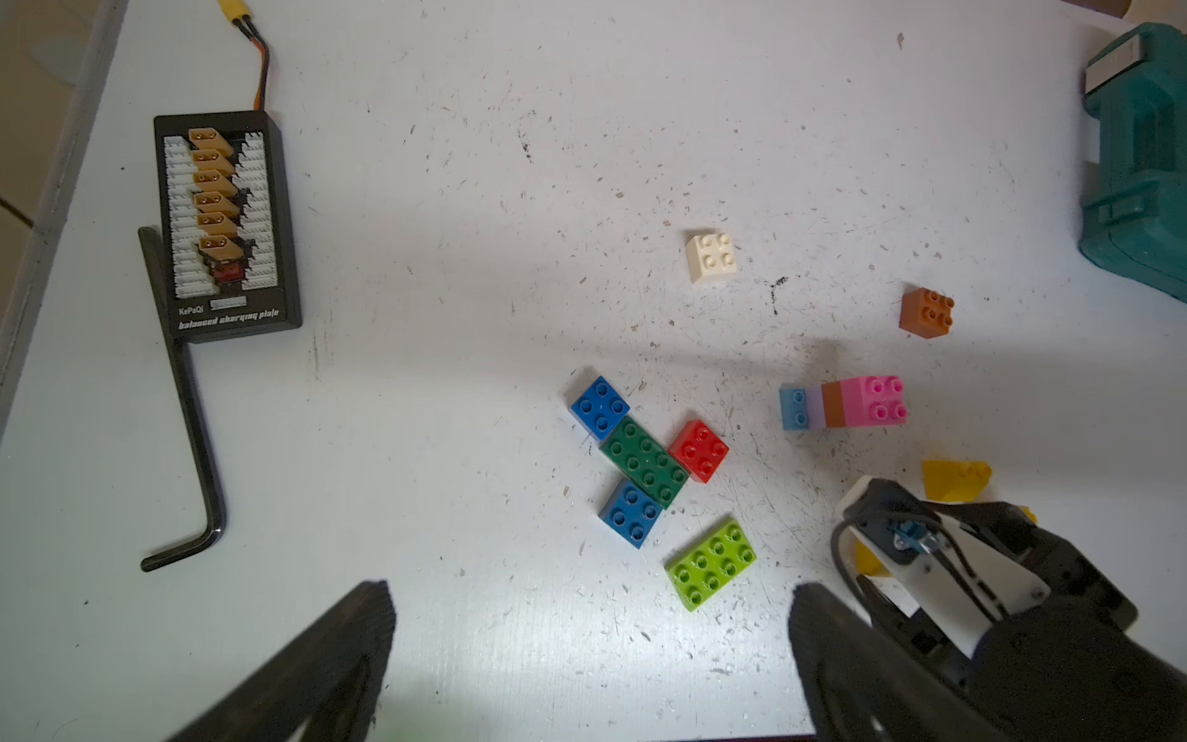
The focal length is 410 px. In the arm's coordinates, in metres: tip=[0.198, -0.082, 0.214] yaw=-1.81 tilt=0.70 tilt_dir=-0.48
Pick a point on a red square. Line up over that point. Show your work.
Red square: pixel (698, 449)
Going straight down, the gripper lands at: (532, 509)
Error right in the image ≈ 0.118 m
Error up in the image ≈ 0.039 m
Image right, in the arm's axes = (cos(yaw), sin(yaw)) = (cos(-1.81), sin(-1.81)) = (-0.237, -0.972)
Image up, in the arm's axes = (-sin(yaw), cos(yaw)) = (0.972, -0.237)
Move = error right × image right + error up × image up = 0.118 × (-0.237, -0.972) + 0.039 × (0.972, -0.237) = (0.010, -0.124) m
Goal = tip + move = (0.198, -0.082) + (0.010, -0.124) = (0.208, -0.206) m
Distance to move = √(0.010² + (-0.124)²) = 0.124 m
Lined up already (within 0.02 m)? 0.124 ≥ 0.02, so no
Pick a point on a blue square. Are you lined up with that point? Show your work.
Blue square: pixel (599, 410)
Going straight down, the gripper lands at: (532, 509)
Error right in the image ≈ 0.044 m
Error up in the image ≈ 0.064 m
Image right, in the arm's axes = (cos(yaw), sin(yaw)) = (cos(-1.81), sin(-1.81)) = (-0.237, -0.972)
Image up, in the arm's axes = (-sin(yaw), cos(yaw)) = (0.972, -0.237)
Move = error right × image right + error up × image up = 0.044 × (-0.237, -0.972) + 0.064 × (0.972, -0.237) = (0.052, -0.058) m
Goal = tip + move = (0.198, -0.082) + (0.052, -0.058) = (0.250, -0.140) m
Distance to move = √(0.052² + (-0.058)²) = 0.078 m
Lined up (within 0.02 m)? 0.078 ≥ 0.02, so no
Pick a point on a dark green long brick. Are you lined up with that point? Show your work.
Dark green long brick: pixel (632, 449)
Going straight down, the gripper lands at: (532, 509)
Error right in the image ≈ 0.070 m
Error up in the image ≈ 0.040 m
Image right, in the arm's axes = (cos(yaw), sin(yaw)) = (cos(-1.81), sin(-1.81)) = (-0.237, -0.972)
Image up, in the arm's axes = (-sin(yaw), cos(yaw)) = (0.972, -0.237)
Move = error right × image right + error up × image up = 0.070 × (-0.237, -0.972) + 0.040 × (0.972, -0.237) = (0.022, -0.078) m
Goal = tip + move = (0.198, -0.082) + (0.022, -0.078) = (0.220, -0.160) m
Distance to move = √(0.022² + (-0.078)²) = 0.081 m
Lined up (within 0.02 m)? 0.081 ≥ 0.02, so no
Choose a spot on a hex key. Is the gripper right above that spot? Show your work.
Hex key: pixel (150, 240)
Going straight down, the gripper lands at: (532, 509)
Error right in the image ≈ -0.255 m
Error up in the image ≈ 0.164 m
Image right, in the arm's axes = (cos(yaw), sin(yaw)) = (cos(-1.81), sin(-1.81)) = (-0.237, -0.972)
Image up, in the arm's axes = (-sin(yaw), cos(yaw)) = (0.972, -0.237)
Move = error right × image right + error up × image up = -0.255 × (-0.237, -0.972) + 0.164 × (0.972, -0.237) = (0.220, 0.209) m
Goal = tip + move = (0.198, -0.082) + (0.220, 0.209) = (0.418, 0.127) m
Distance to move = √(0.220² + 0.209²) = 0.303 m
Lined up (within 0.02 m)? 0.303 ≥ 0.02, so no
